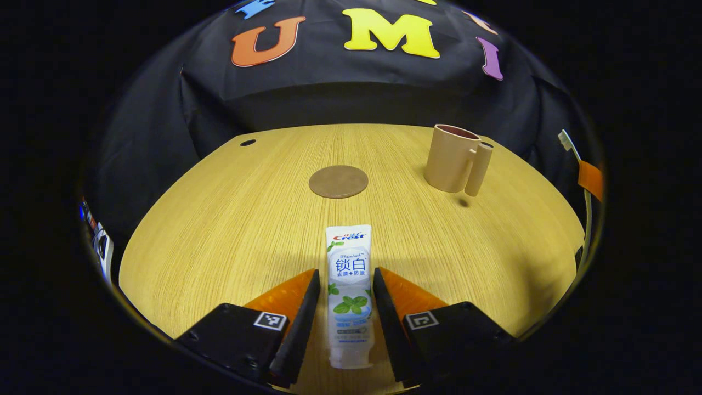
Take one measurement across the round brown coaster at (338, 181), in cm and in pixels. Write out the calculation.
True size ≈ 9.1 cm
Opposite edges: (309, 182), (368, 182)
Apparent size = 368 − 309 = 59 px
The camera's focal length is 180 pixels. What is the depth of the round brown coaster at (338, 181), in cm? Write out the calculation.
Depth = focal length × true size / apparent size = 180 × 9.1 / 59 = 27.8 cm
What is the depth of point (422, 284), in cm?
13.4
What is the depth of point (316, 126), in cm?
53.7
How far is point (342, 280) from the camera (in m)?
0.134
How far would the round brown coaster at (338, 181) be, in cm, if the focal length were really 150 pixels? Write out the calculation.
Depth = focal length × true size / apparent size = 150 × 9.1 / 59 = 23.1 cm
